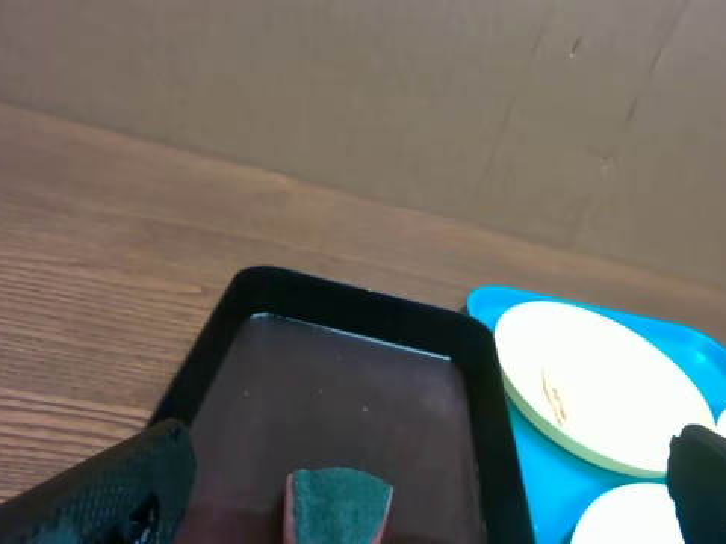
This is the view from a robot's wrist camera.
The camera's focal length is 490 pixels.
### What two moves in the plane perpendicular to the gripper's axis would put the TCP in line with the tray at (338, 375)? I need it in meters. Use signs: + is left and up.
[0.064, -0.137]

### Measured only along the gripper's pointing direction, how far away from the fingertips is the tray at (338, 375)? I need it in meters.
0.197

